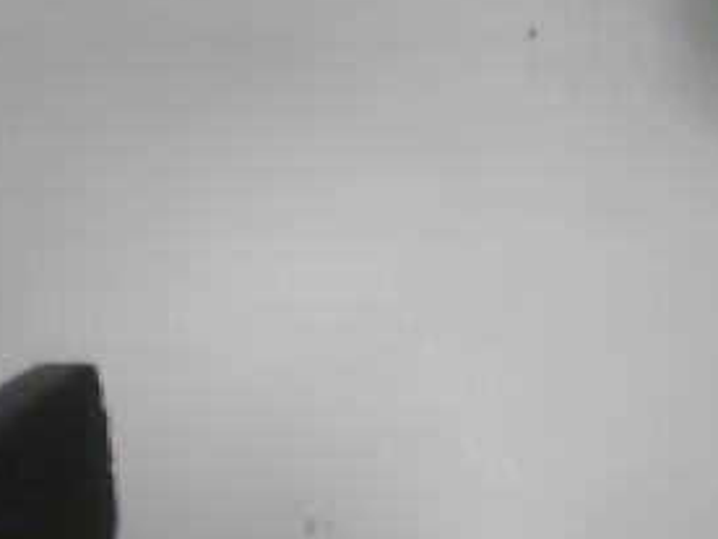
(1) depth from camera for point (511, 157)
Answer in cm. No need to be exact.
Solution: 40 cm.
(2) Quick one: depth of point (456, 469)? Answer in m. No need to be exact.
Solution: 0.36 m.
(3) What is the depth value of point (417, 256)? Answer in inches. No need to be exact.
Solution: 15 in.
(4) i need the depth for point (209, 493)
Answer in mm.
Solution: 359 mm.
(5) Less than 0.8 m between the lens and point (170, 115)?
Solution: Yes.
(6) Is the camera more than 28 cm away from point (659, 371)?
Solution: Yes.
